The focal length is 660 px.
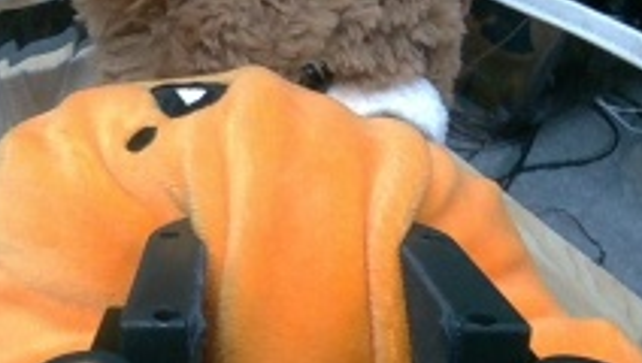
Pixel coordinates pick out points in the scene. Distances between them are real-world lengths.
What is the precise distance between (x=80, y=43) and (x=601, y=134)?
1.710 metres

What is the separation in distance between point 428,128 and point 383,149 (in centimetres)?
8.7

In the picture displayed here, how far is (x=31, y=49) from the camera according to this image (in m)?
0.209

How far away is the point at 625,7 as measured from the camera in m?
1.756

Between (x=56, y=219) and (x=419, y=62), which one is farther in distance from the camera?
(x=419, y=62)

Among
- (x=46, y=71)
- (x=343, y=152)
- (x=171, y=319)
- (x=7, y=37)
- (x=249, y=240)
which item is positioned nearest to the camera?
(x=171, y=319)

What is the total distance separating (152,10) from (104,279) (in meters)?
0.107

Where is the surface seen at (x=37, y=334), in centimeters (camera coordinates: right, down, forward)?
(-4.5, 2.4, 9.8)

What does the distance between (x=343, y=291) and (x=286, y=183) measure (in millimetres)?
20

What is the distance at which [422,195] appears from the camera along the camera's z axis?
0.399 ft

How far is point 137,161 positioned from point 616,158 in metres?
1.780

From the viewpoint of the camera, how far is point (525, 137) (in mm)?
1699

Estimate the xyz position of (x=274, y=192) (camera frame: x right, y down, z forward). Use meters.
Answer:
(-0.008, 0.002, 0.103)

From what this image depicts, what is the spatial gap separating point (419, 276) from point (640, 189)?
1713 millimetres

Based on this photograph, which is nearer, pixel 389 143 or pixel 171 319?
pixel 171 319

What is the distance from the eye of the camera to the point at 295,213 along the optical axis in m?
0.102

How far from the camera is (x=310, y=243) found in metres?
0.099

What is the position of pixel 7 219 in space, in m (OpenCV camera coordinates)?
(-0.055, 0.006, 0.110)

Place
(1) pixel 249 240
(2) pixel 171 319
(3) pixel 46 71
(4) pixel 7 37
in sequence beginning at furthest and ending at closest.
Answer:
(3) pixel 46 71
(4) pixel 7 37
(1) pixel 249 240
(2) pixel 171 319

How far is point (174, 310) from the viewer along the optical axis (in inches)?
2.92

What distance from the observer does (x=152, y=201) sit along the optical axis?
112 millimetres

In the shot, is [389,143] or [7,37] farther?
[7,37]

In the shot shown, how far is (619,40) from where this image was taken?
0.910 feet
